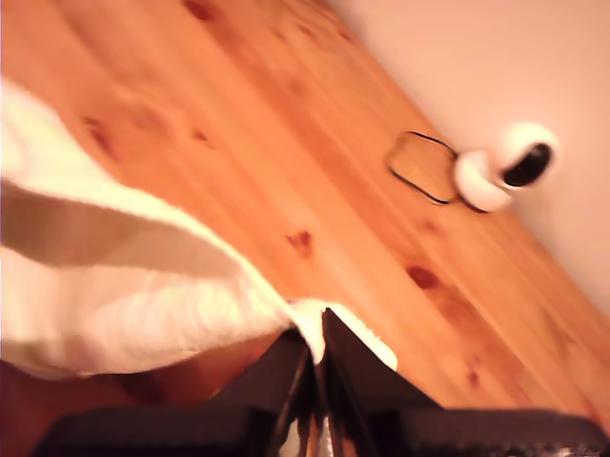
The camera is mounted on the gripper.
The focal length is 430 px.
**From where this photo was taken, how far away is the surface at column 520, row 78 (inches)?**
20.9 inches

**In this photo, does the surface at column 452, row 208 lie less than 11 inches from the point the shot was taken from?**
no

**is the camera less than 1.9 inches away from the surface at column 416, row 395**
no

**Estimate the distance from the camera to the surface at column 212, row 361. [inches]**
13.5 inches

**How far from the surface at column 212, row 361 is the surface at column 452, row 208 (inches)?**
14.4 inches

